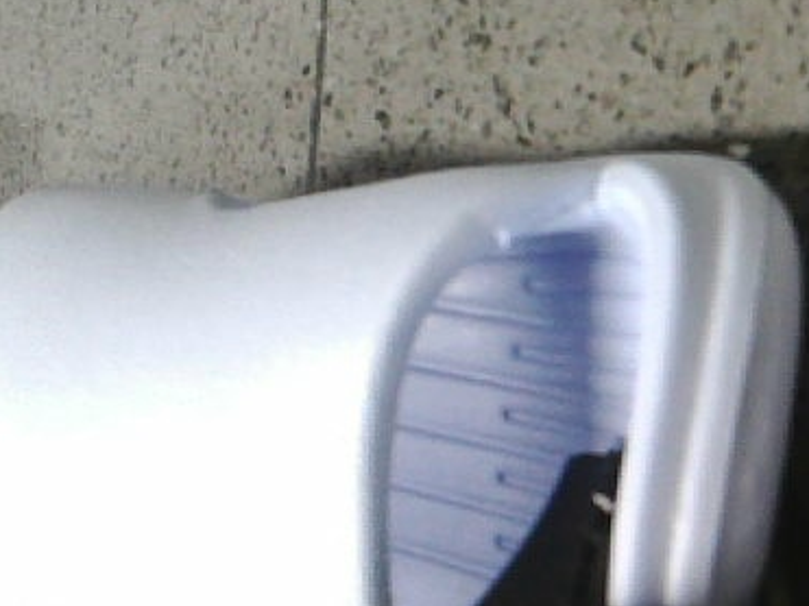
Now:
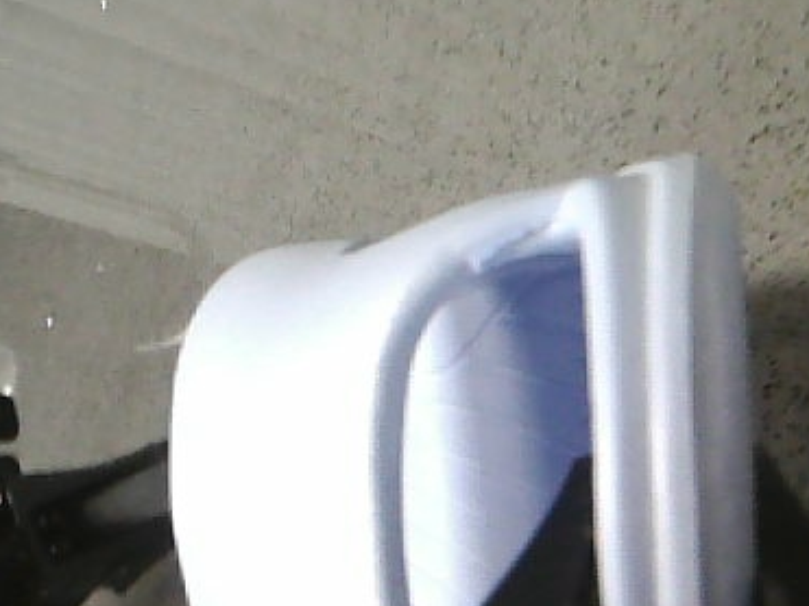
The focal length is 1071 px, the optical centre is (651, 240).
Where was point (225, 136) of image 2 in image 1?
out of view
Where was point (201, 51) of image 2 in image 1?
out of view
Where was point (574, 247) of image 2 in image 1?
moved
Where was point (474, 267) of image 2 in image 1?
moved
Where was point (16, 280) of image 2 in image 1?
out of view
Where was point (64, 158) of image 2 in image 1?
out of view
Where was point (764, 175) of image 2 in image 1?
hidden
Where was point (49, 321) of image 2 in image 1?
out of view
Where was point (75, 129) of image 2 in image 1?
out of view
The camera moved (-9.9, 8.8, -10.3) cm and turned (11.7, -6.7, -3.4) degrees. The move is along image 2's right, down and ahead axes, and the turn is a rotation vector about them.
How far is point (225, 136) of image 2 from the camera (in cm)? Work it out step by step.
Match in image 1: out of view, so can't triangulate
Estimated depth ≈ 61.7 cm
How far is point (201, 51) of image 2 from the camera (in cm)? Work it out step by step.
Match in image 1: out of view, so can't triangulate
Estimated depth ≈ 68.9 cm
